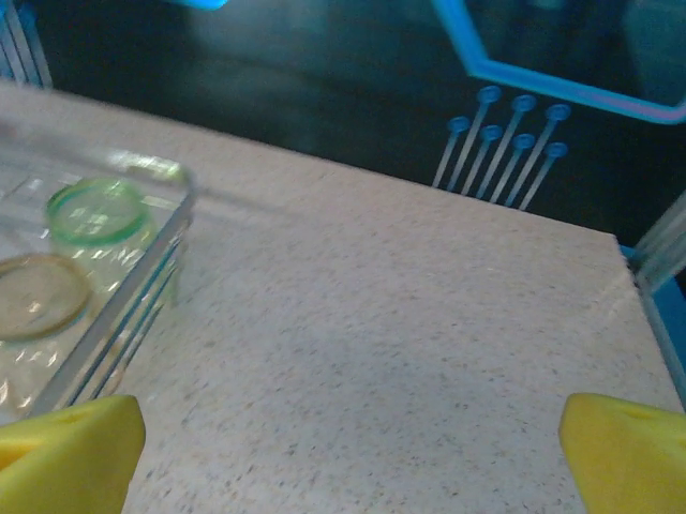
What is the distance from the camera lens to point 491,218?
0.49m

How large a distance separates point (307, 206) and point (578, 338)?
0.976 ft

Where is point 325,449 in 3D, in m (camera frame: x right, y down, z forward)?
(-0.013, 0.127, 0.283)

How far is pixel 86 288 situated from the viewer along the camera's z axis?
8.58 inches

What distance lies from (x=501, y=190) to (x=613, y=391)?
0.820ft

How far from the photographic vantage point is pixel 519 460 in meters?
0.30

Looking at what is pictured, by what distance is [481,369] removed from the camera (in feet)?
1.14

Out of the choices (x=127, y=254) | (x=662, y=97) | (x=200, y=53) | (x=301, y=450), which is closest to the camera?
(x=127, y=254)

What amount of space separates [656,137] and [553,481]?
0.36 metres

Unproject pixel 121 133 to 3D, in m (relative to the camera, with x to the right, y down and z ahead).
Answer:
(-0.262, -0.150, 0.489)

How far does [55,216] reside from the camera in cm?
24.5

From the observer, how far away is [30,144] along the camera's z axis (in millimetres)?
447

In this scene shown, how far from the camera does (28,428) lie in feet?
0.24

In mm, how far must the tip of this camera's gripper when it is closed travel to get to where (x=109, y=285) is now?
210

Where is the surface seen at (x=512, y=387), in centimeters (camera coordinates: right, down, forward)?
(13.8, 10.3, 34.1)

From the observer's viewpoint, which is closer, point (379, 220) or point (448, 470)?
point (448, 470)

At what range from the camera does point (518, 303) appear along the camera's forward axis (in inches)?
16.01

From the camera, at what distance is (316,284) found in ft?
1.25

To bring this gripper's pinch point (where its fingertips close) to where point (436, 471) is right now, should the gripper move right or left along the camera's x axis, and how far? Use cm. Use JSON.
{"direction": "right", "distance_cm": 6.2}

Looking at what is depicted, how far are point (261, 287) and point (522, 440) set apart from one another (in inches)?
9.47

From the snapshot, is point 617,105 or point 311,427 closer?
point 311,427

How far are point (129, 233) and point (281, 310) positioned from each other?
14.3 cm

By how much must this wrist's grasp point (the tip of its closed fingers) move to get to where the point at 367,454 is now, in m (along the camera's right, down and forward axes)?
(0.014, 0.097, 0.192)

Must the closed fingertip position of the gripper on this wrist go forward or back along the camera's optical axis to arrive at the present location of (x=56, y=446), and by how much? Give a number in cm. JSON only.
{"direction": "back", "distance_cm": 2.4}

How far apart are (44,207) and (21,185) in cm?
4.1

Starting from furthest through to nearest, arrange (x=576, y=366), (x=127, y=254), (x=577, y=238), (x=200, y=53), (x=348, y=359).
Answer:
(x=577, y=238) > (x=200, y=53) > (x=576, y=366) > (x=348, y=359) > (x=127, y=254)
